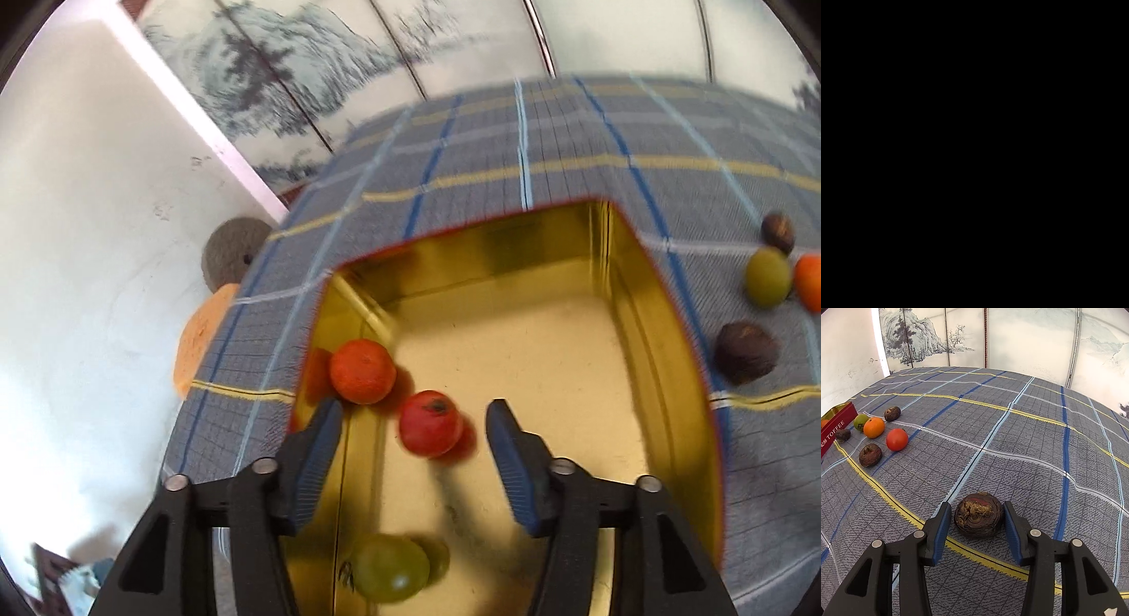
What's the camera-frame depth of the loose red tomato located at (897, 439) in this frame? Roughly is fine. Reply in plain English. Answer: About 0.17 m from the camera.
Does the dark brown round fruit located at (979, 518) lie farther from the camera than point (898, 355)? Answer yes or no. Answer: No
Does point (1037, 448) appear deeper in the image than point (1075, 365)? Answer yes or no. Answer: No
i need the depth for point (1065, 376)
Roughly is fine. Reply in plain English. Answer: Looks like 0.57 m.
